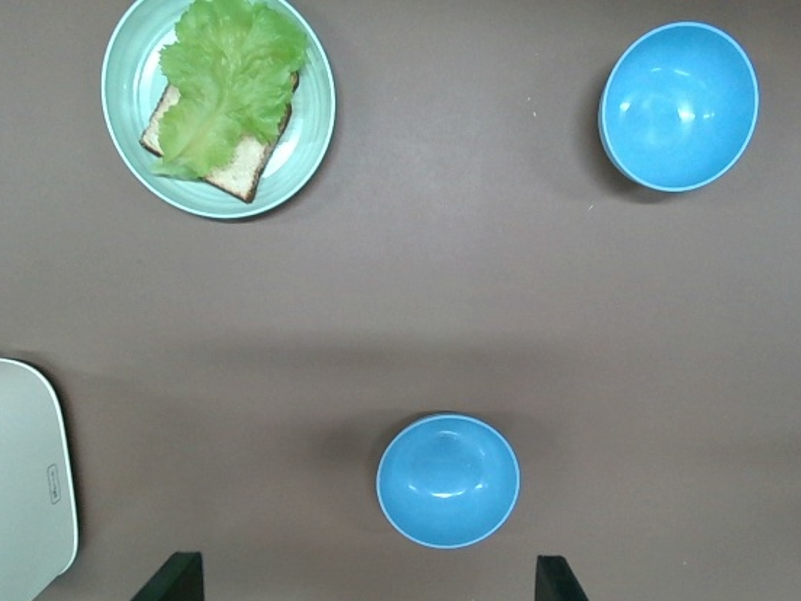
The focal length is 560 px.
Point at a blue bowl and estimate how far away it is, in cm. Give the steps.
Location: (679, 105)
Edge pixels: (610, 78), (750, 134)
Apparent size = sqrt((750 - 610)^2 + (134 - 78)^2) = 151 px
True size ≈ 13.1 cm
Depth = focal length * true size / apparent size = 560 * 13.1 / 151 = 48.6 cm
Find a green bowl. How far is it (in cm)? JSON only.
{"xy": [134, 83], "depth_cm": 49.0}
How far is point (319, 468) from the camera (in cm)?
57.4
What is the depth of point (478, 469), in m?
0.56
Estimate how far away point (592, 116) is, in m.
0.51
